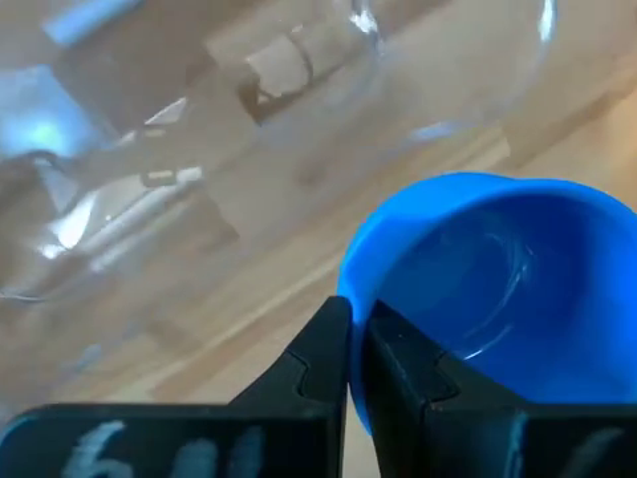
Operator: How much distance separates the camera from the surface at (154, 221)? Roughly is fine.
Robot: Its depth is about 22 cm.
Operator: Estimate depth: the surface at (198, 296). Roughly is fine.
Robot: The surface at (198, 296) sits about 24 cm away.
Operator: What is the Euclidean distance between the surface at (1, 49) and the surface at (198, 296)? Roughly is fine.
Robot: It's about 14 cm.
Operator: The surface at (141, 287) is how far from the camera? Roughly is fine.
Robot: Around 23 cm.
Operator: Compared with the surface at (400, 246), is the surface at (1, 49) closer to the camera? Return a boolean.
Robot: false
